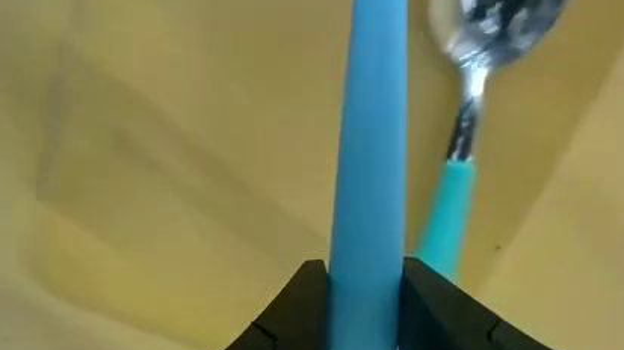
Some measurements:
depth of point 414,187
Measure in centimeters. Answer in JSON.
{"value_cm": 16.9}

How far away does point 435,58 sit from the point where this was shot in centimeters? Answer in JSON.
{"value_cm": 15.5}

Which is closer to the camera if you compare point 440,249 and point 389,178? Answer in JSON.
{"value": "point 389,178"}

Tell me the distance between the camera and point 88,5. Measure in centimeters. Answer in JSON.
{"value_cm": 16.3}

Camera distance of point 547,97 in centimeters? Answer in JSON.
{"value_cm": 15.5}

Depth to point 153,322, please. Measure in centimeters. Answer in JSON.
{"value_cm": 19.9}

